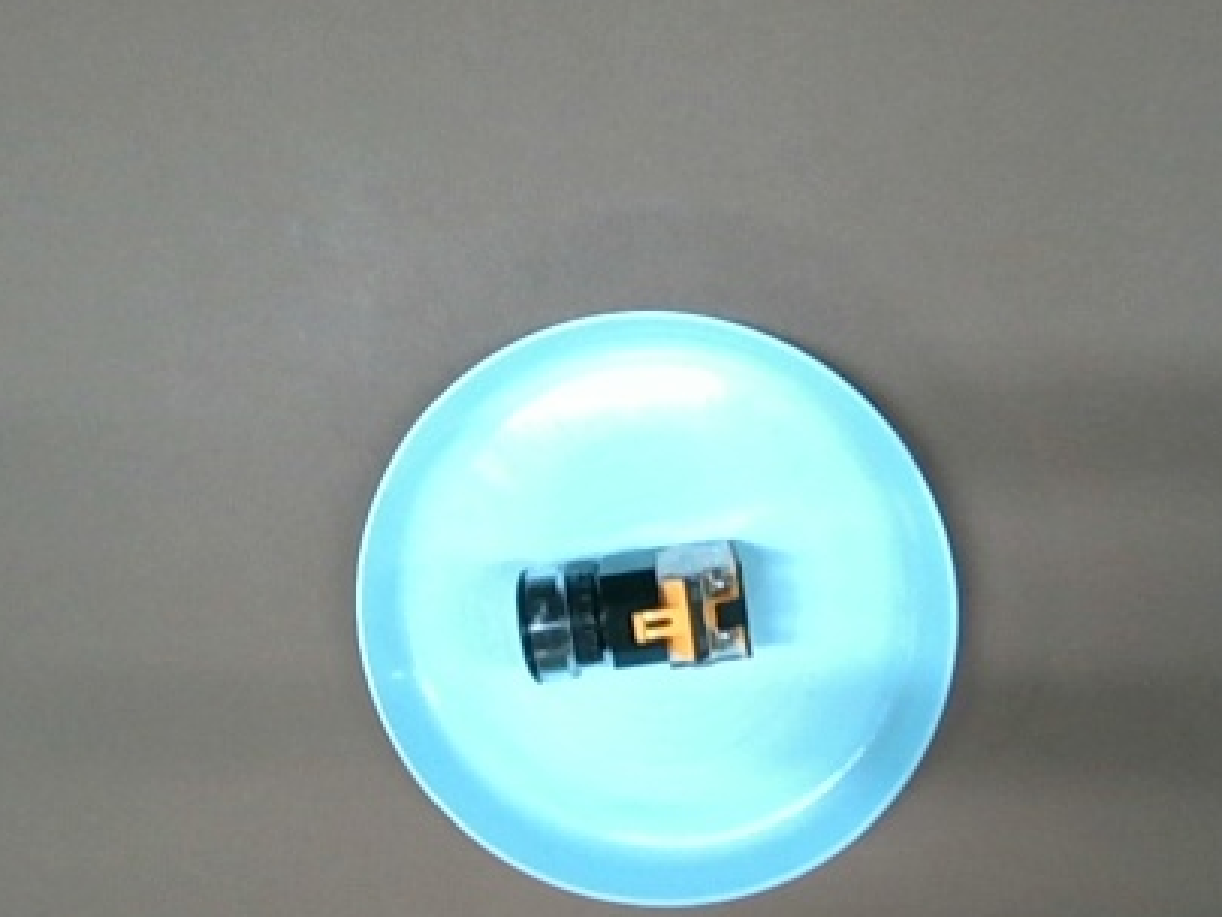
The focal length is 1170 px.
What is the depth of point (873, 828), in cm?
38.0
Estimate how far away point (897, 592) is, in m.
0.35
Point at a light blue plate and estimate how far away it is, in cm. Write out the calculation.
Position in the image: (641, 429)
Endpoints: (360, 607), (954, 607)
Span in pixels = 954 - 360 = 594 px
True span ≈ 18.3 cm
Distance = focal length × true span / span in pixels = 1170 × 18.3 / 594 = 36.0 cm
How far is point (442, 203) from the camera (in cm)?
35.6
